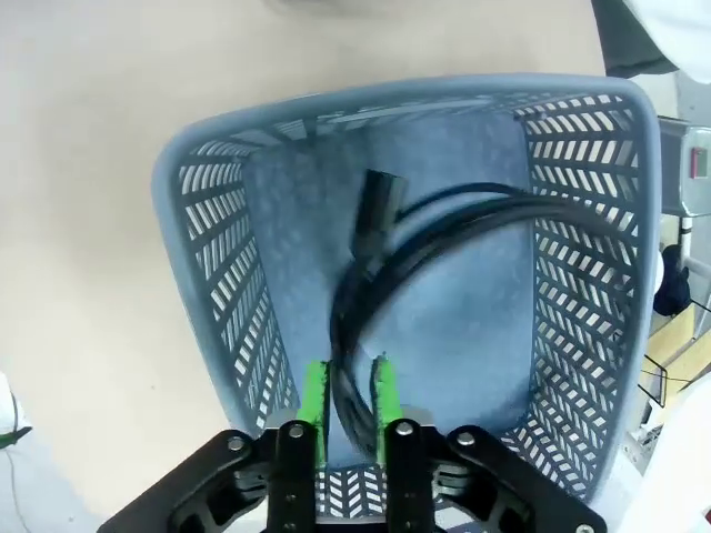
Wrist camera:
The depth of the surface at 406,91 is 13.2 centimeters.
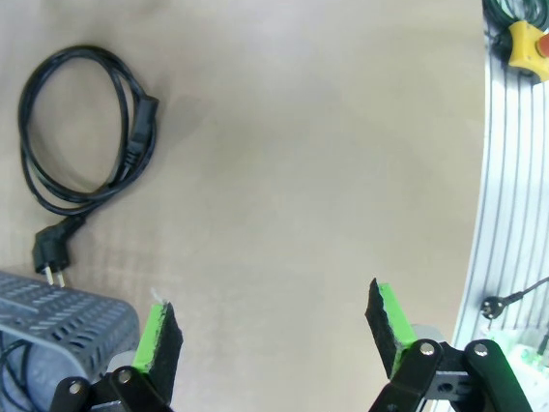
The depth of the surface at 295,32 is 29.1 centimeters.
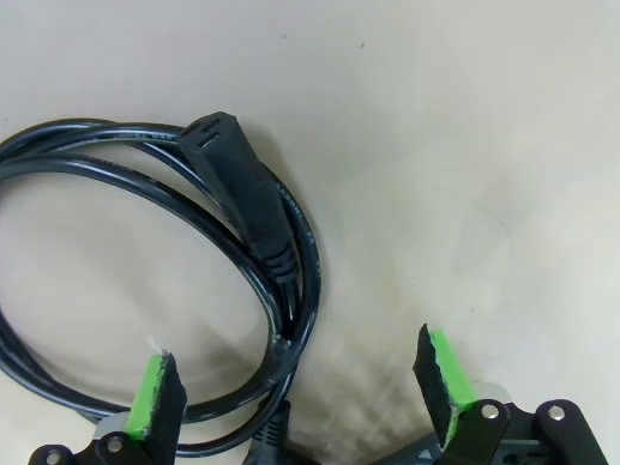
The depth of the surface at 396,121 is 14.5 centimeters.
